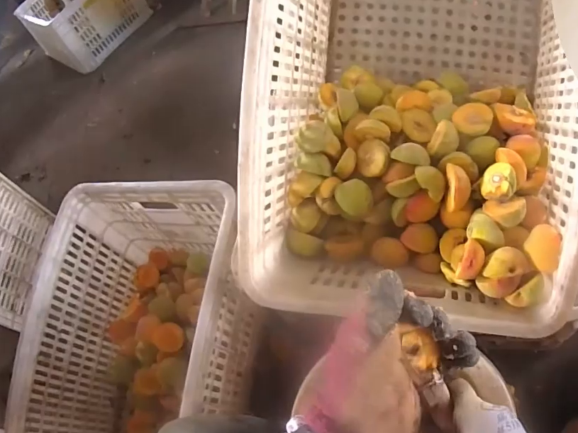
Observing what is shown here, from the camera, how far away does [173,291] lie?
0.818m

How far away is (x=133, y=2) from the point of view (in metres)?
1.317

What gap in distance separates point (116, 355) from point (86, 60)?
993 millimetres

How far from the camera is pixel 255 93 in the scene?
1.410 feet

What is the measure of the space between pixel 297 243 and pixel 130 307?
444 mm

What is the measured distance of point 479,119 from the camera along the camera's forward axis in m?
0.492

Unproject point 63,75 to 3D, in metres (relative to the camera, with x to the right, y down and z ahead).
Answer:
(-0.842, -0.527, 1.395)

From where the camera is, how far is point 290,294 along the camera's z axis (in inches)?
18.66

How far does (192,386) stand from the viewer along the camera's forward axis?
0.497 metres

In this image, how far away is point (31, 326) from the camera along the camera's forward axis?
23.86 inches

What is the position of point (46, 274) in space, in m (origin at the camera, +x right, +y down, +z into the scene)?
(-0.412, 0.081, 0.649)

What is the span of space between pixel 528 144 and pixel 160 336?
64.4 cm

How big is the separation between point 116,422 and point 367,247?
661 millimetres

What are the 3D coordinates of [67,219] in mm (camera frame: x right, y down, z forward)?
(-387, -5, 691)

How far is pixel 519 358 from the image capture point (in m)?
0.651

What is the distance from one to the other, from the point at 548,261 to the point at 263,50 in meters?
0.372

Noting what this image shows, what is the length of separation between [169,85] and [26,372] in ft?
2.766

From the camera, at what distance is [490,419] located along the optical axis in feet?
0.786
